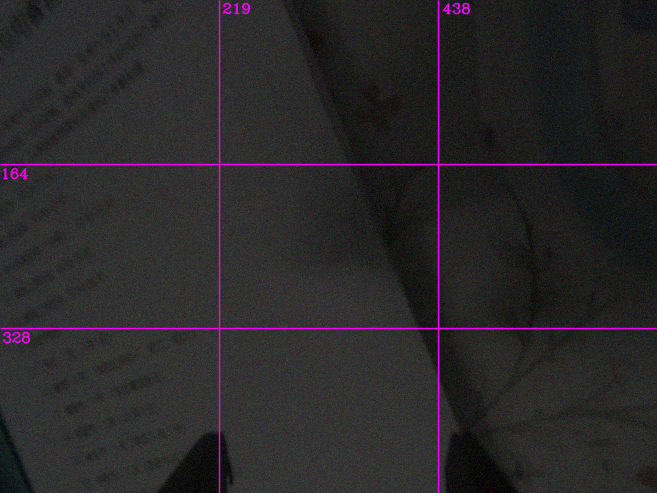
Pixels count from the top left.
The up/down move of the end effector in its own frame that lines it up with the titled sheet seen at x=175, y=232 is 16 mm up.
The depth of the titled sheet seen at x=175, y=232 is 144 mm.
